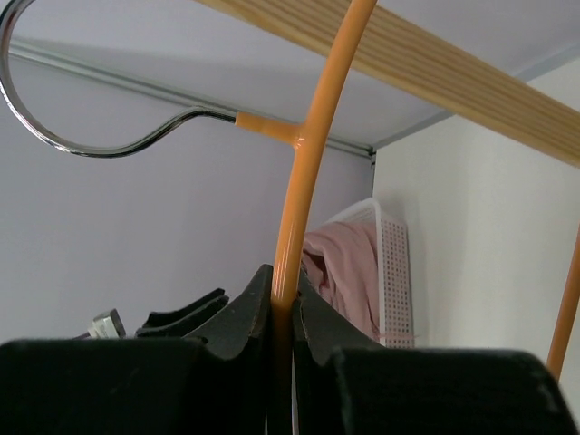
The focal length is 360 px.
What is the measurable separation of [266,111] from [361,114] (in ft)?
0.747

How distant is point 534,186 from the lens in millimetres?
526

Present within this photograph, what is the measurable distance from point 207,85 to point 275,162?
0.800ft

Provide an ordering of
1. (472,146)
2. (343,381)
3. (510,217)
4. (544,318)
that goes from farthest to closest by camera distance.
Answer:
(472,146) > (510,217) > (544,318) > (343,381)

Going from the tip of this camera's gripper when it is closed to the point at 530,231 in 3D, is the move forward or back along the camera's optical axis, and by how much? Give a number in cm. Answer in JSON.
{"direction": "forward", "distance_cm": 36.8}

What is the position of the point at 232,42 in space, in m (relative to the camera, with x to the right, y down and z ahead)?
(-0.101, -0.314, 0.621)

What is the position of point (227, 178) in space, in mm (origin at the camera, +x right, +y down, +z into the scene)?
(-151, -102, 853)

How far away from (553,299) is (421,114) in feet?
1.511

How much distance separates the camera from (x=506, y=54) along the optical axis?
21.91 inches

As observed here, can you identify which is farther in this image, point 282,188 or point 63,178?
point 282,188

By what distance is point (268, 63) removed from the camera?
2.199 feet

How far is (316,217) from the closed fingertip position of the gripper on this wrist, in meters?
0.794

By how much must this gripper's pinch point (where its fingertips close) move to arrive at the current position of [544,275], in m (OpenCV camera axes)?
(0.358, 0.057, 0.339)

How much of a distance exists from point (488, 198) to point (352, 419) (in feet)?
2.149

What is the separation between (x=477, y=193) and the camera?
617 millimetres

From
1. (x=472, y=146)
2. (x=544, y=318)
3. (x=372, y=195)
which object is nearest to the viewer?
(x=544, y=318)

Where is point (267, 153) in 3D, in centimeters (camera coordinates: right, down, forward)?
(-5.6, -16.9, 90.0)

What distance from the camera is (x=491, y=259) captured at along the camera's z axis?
0.567 meters

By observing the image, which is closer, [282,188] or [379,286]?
[379,286]

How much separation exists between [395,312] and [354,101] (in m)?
0.443

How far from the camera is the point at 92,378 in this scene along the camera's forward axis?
0.032 meters

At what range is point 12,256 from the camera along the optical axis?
2.213 ft

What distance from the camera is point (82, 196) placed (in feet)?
2.400

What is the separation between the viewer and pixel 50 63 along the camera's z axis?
718mm

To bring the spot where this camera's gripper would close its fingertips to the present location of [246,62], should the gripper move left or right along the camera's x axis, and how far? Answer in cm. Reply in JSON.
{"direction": "left", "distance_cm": 8.0}

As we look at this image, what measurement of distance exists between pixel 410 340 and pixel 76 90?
85.2cm

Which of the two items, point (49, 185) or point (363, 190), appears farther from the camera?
point (363, 190)
